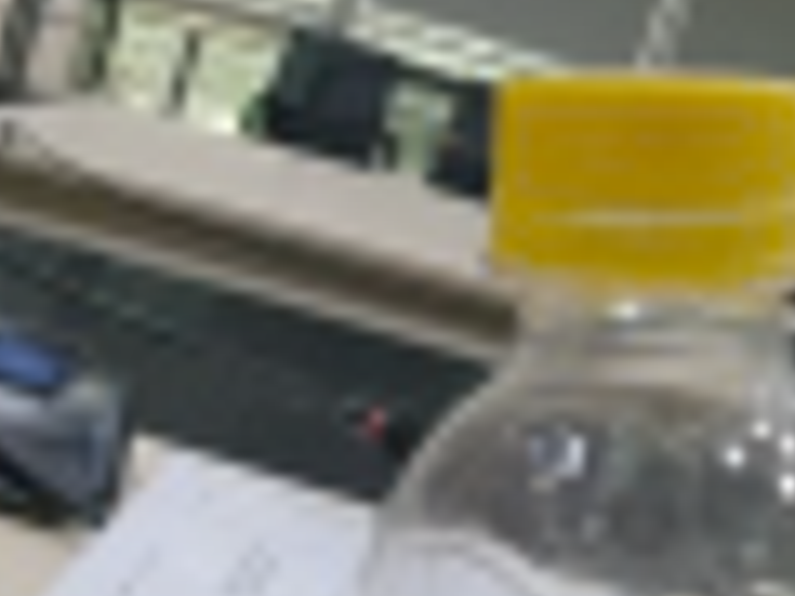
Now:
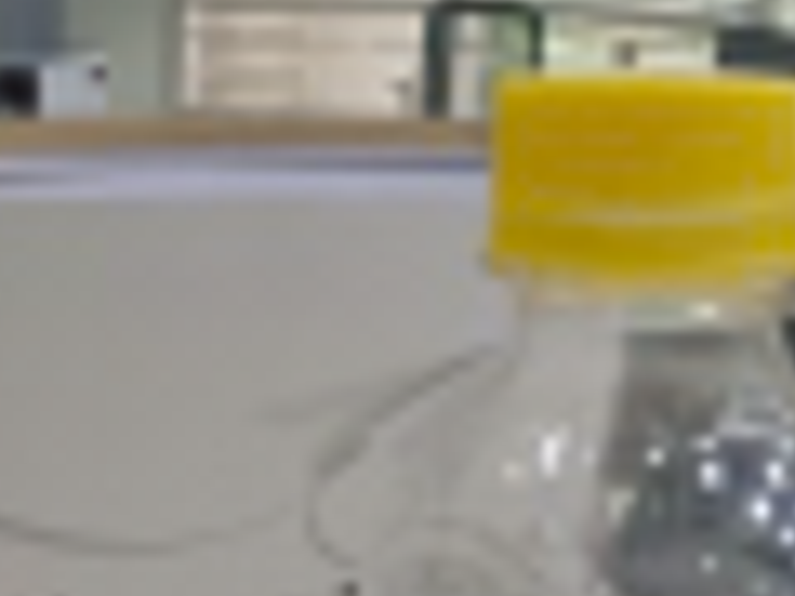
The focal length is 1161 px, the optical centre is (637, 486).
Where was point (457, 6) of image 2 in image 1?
out of view
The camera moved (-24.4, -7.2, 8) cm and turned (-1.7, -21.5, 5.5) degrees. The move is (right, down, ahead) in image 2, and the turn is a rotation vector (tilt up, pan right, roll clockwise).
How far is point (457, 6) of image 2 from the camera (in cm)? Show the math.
Same point in image 1: out of view, so can't triangulate
Depth: about 454.9 cm
